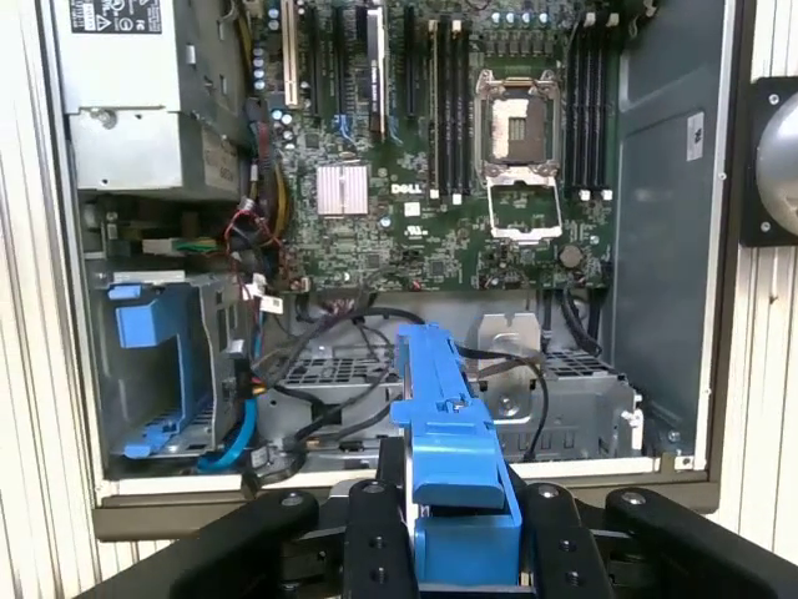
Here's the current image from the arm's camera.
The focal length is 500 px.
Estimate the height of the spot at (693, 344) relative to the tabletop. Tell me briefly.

It's 15.8 cm up.

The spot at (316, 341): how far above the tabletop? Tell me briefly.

It's 0.0 cm up.

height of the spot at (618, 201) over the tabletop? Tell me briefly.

It's 2.8 cm up.

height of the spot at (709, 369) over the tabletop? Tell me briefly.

It's 17.0 cm up.

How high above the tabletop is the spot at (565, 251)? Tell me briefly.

It's 2.4 cm up.

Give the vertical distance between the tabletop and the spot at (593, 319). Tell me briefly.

Its height is 0.0 cm.

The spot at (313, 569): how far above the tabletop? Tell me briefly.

Its height is 37.6 cm.

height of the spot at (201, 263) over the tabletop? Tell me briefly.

Its height is 7.4 cm.

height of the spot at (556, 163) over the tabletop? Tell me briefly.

Its height is 2.4 cm.

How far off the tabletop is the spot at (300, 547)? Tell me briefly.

Its height is 37.7 cm.

